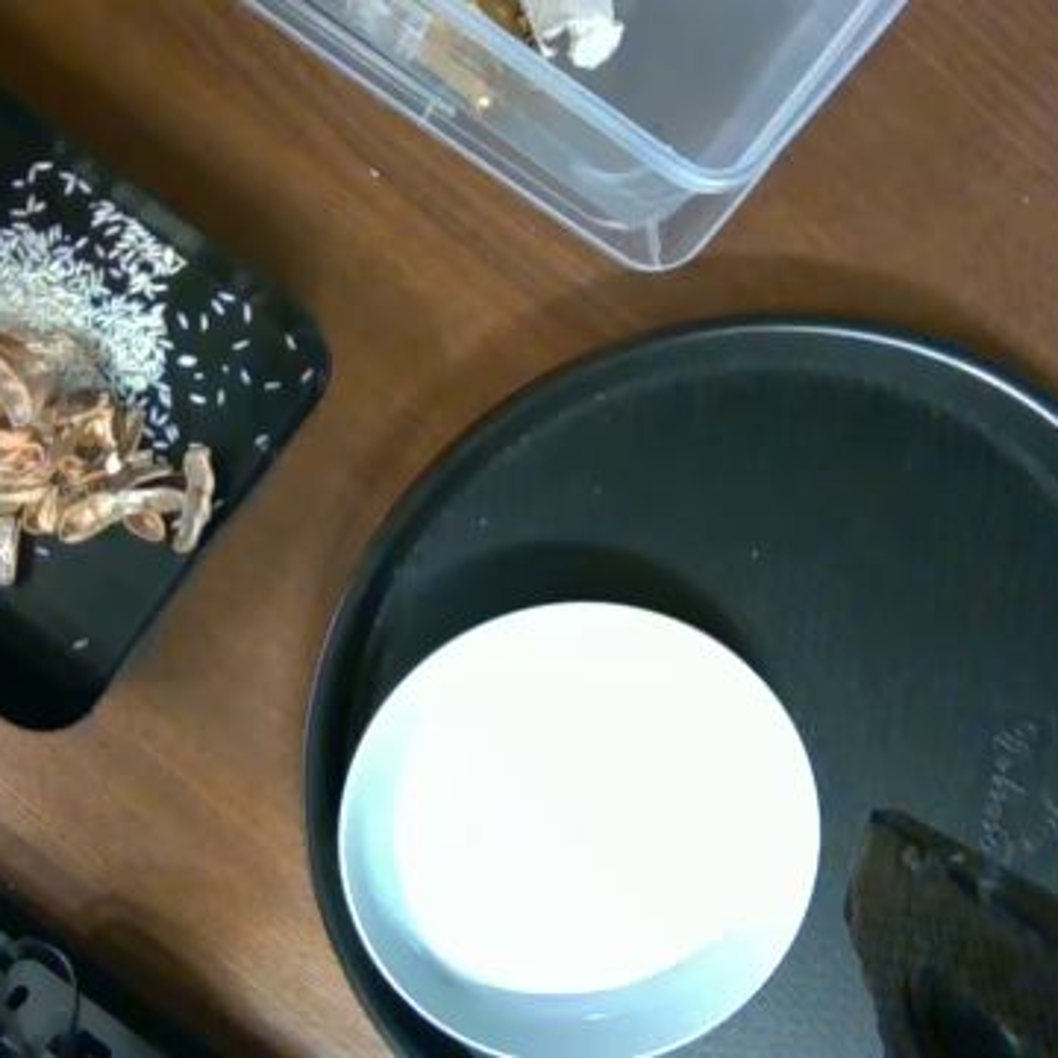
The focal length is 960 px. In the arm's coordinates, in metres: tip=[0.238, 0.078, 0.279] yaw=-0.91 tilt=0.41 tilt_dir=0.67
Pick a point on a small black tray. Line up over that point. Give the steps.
Small black tray: at (794, 483)
Spot straight below the gripper: (400, 582)
Error right in the image ≈ 0.157 m
Error up in the image ≈ 0.040 m
Image right, in the arm's axes = (cos(yaw), sin(yaw)) = (cos(-0.91), sin(-0.91)) = (0.614, -0.790)
Image up, in the arm's axes = (-sin(yaw), cos(yaw)) = (0.790, 0.614)
Move = error right · image right + error up · image up = 0.157 · (0.614, -0.790) + 0.040 · (0.790, 0.614) = (0.128, -0.099) m
Goal = tip + move = (0.238, 0.078) + (0.128, -0.099) = (0.366, -0.021) m
Length of the move = √(0.128² + (-0.099)²) = 0.162 m
Already lined up (within 0.02 m)? 0.162 ≥ 0.02, so no
